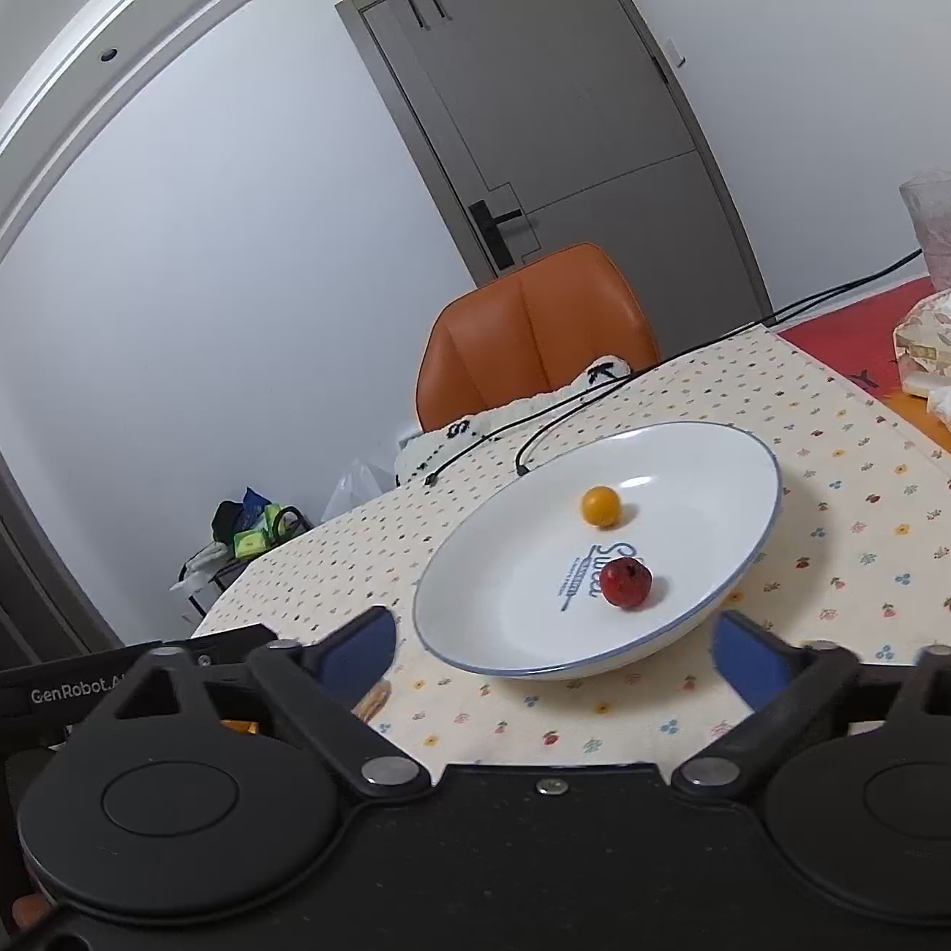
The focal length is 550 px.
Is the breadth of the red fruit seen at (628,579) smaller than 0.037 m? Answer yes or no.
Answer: yes
